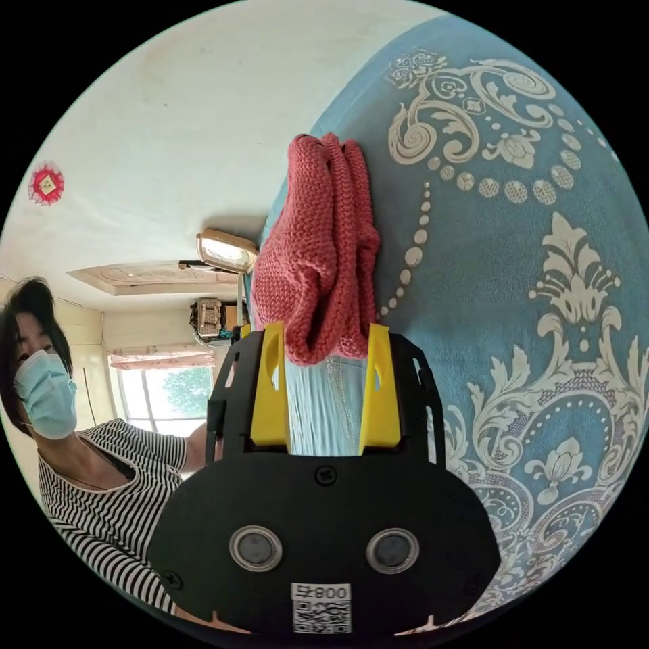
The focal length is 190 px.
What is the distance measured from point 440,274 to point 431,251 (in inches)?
1.03

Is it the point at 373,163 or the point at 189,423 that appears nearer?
the point at 373,163

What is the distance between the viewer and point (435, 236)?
15.5cm

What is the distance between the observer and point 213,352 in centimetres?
296.8

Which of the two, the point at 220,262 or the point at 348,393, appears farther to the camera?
the point at 220,262

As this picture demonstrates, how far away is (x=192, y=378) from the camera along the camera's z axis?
2973mm

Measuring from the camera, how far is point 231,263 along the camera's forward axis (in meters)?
1.163

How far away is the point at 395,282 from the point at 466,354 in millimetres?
112

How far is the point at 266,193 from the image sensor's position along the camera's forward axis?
0.664m

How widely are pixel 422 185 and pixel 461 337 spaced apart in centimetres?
16.4

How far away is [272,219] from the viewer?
70.2cm

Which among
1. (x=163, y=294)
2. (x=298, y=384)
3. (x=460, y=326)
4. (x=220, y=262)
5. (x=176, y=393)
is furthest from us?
(x=176, y=393)

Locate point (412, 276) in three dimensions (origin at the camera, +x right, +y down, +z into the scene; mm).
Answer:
(91, -56, 186)

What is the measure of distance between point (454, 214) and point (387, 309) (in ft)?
0.423

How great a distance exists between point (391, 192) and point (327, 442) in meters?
0.464

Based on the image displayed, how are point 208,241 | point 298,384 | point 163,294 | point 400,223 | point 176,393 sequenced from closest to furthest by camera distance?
point 400,223 < point 298,384 < point 208,241 < point 163,294 < point 176,393

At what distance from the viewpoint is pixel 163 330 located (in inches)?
101.15

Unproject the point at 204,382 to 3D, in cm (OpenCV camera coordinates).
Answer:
(-233.3, 100.6, 305.8)

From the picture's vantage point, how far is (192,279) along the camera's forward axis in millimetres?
1855

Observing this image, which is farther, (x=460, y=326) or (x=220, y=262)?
(x=220, y=262)

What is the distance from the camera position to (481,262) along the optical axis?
0.392 feet

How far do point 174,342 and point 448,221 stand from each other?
3788mm

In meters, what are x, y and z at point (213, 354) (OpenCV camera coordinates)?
(-2.008, 0.449, 2.974)
